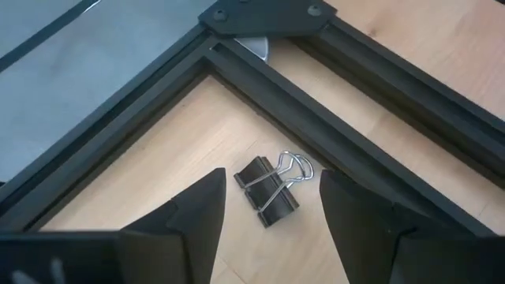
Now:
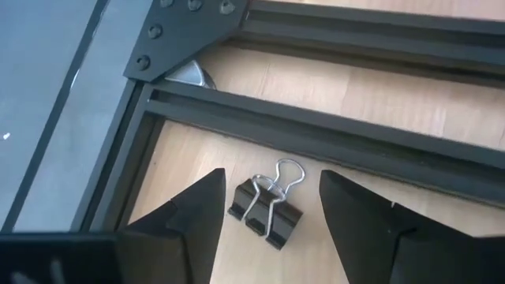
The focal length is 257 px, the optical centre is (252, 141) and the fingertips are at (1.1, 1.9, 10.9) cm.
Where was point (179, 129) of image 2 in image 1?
[218, 88]
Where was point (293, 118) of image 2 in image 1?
[329, 123]
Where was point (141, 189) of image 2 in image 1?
[159, 121]
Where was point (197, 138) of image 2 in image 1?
[232, 103]
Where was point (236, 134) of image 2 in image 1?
[273, 113]
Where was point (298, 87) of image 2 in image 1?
[337, 105]
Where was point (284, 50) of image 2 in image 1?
[339, 70]
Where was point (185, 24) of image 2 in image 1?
[273, 6]
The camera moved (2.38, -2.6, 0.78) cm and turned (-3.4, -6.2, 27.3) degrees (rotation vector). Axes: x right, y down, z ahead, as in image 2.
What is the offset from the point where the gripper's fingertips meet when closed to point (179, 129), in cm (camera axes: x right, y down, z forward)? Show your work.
Same point in image 1: (218, 88)
Lens distortion: small
Without the rotation = (218, 88) rotated by (3.4, 6.2, -27.3) degrees = (221, 88)
Disparity in x = 221 − 179 = 42 px
Pixels from centre = 221 − 252 = -31 px
Depth = (focal length × move right − pixels from centre × move ahead) / disparity = (257 × 2.38 − (-31) × 0.78) / 42 = (611.66 − (-24.18)) / 42 = 635.84 / 42 = 15.1 cm
Right of the camera = (x − centre x) × depth / focal length = (179 − 252) × 15.1 / 257 = -4.3 cm
Down from the camera = (y − centre y) × depth / focal length = (129 − 141) × 15.1 / 257 = -0.7 cm
From the fingertips = (right, down, depth) − fingertips = (-4.3, -0.7, 15.1) − (1.1, 1.9, 10.9) = (-5.4, -2.6, 4.2) cm
Is that point where the fingertips would close? no
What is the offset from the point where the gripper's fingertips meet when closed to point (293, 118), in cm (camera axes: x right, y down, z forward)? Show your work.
Same point in image 1: (329, 123)
Lens distortion: small
Without the rotation = (329, 123) rotated by (3.4, 6.2, -27.3) degrees = (339, 66)
Disparity in y = 66 − 118 = -52 px
Pixels from centre = 66 − 141 = -75 px
Depth = (focal length × move down − pixels from centre × move ahead) / disparity = (257 × (-2.6) − (-75) × 0.78) / (-52) = (-668.2 − (-58.5)) / (-52) = -609.7 / (-52) = 11.7 cm
Right of the camera = (x − centre x) × depth / focal length = (293 − 252) × 11.7 / 257 = 1.9 cm
Down from the camera = (y − centre y) × depth / focal length = (118 − 141) × 11.7 / 257 = -1.0 cm
From the fingertips = (right, down, depth) − fingertips = (1.9, -1.0, 11.7) − (1.1, 1.9, 10.9) = (0.8, -2.9, 0.8) cm
Is that point where the fingertips would close? no
